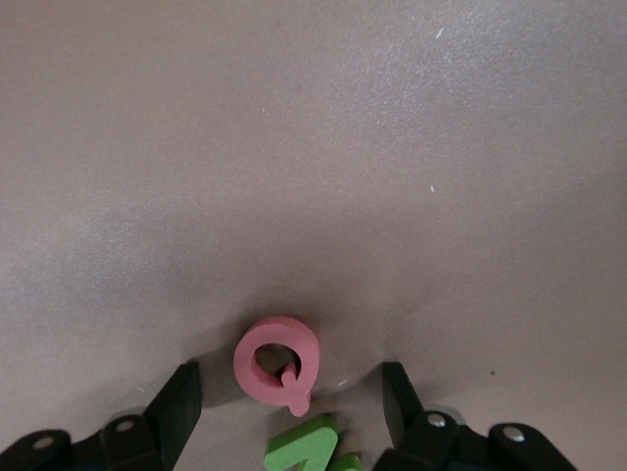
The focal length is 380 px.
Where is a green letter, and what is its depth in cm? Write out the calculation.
Pixel: (306, 446)
Edge pixels: (267, 442), (337, 442)
Size in the image = 337 - 267 = 70 px
Actual size ≈ 2.9 cm
Depth = focal length × actual size / size in the image = 380 × 2.9 / 70 = 15.7 cm
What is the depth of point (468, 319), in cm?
14.4
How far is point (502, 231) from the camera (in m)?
0.139
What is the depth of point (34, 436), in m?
0.100
